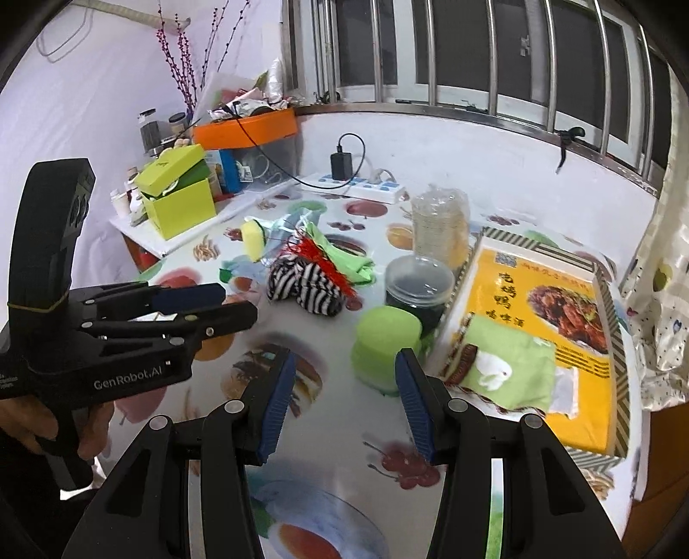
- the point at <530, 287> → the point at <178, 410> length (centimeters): 44.6
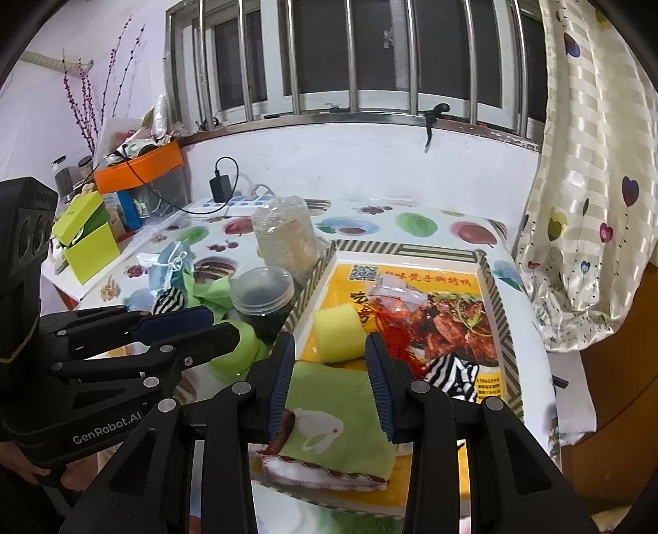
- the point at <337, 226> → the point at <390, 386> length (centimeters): 43.0
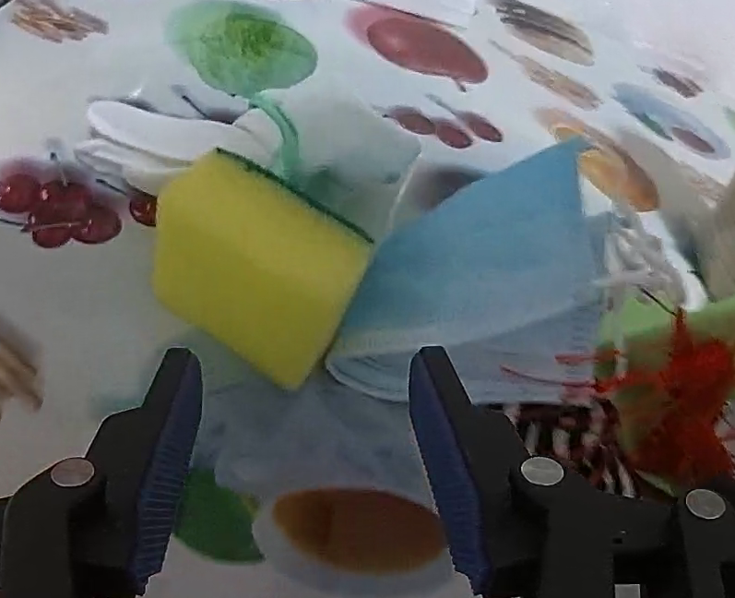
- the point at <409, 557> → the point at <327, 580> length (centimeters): 2.5
